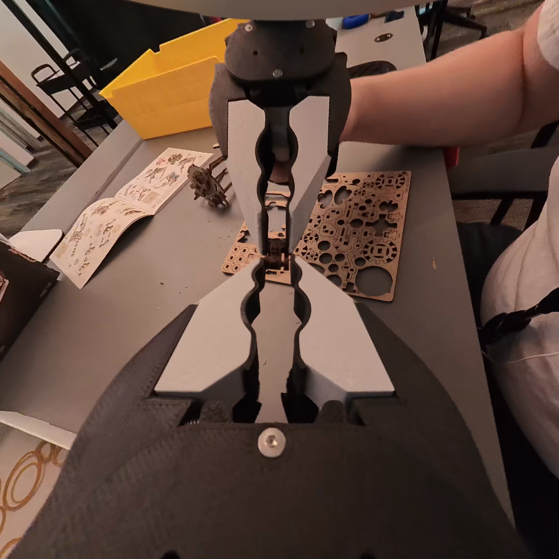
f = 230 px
Input: what is distance of the yellow bin located at column 163, row 96 to the camera
(in cm) Format: JSON
Output: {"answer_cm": 44.3}
Input: what is distance of the open instruction booklet located at column 127, row 209 to the camera
(in cm) Format: JSON
Output: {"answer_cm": 38.4}
Input: what is distance of the small wooden assembly located at column 274, row 257 to the camera
(in cm) Format: JSON
Output: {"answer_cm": 14.0}
Input: what is distance of the spot at column 539, row 304 to the camera
(in cm) Format: JSON
Output: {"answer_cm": 16.3}
Input: what is distance of the laser-cut parts sheet located at column 357, row 230 to the camera
(in cm) Format: JSON
Output: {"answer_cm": 24.6}
Input: what is distance of the spot at column 537, row 136 to the camera
(in cm) Format: JSON
Output: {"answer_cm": 59.4}
Input: Distance of the grey table located at column 145, row 290 from the lens, in cm? Format: JSON
Output: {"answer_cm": 29.3}
